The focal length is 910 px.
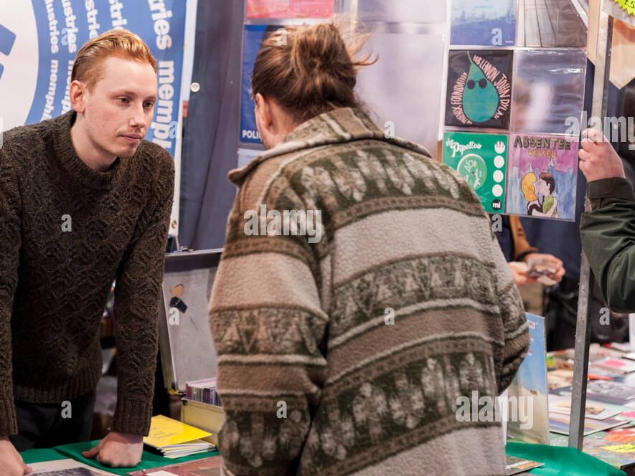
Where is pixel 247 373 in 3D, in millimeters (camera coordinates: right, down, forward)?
(-103, 200, 1332)

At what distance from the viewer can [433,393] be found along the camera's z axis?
55.1 inches

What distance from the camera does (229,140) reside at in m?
3.64

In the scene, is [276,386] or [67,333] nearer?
[276,386]

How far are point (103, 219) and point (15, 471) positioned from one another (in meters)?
0.64

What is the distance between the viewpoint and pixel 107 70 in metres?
2.21

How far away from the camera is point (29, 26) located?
3228 millimetres

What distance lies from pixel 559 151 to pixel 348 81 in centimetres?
123

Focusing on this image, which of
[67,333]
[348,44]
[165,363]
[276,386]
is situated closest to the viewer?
[276,386]

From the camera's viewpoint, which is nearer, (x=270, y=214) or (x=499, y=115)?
(x=270, y=214)

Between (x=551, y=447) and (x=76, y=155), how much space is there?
59.8 inches

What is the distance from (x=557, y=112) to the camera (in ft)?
8.51

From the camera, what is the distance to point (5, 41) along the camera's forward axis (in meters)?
3.19

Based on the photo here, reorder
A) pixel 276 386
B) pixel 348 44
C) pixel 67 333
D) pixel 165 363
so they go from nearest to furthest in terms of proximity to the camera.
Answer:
pixel 276 386
pixel 348 44
pixel 67 333
pixel 165 363

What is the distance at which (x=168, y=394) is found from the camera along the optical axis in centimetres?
288

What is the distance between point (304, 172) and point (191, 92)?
2374mm

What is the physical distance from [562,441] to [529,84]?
1070mm

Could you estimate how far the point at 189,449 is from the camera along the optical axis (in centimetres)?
248

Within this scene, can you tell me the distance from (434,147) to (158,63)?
43.4 inches

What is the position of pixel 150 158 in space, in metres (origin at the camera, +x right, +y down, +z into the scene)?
(-0.45, -0.21, 2.44)

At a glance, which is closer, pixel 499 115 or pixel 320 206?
pixel 320 206

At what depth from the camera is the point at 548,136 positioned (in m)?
2.60

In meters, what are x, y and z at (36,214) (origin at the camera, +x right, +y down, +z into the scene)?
(-0.67, -0.06, 2.17)
